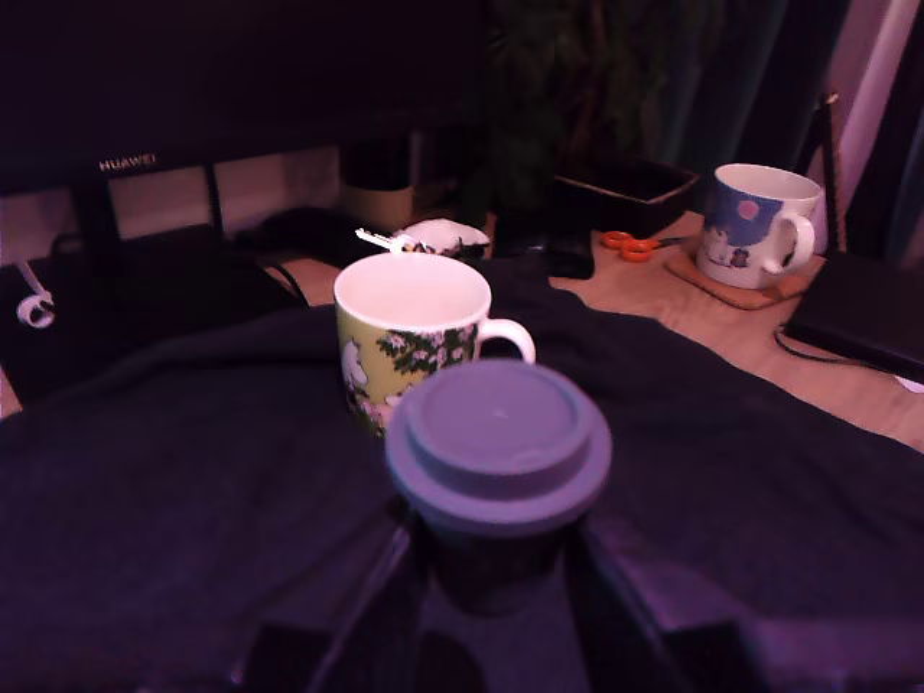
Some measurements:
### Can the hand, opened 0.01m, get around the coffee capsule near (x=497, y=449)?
no

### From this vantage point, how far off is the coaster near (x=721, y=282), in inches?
21.5in

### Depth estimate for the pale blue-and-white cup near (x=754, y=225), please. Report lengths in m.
0.510m

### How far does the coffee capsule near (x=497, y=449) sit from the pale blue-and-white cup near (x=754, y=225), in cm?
48.4cm

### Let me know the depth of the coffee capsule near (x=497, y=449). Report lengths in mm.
94mm

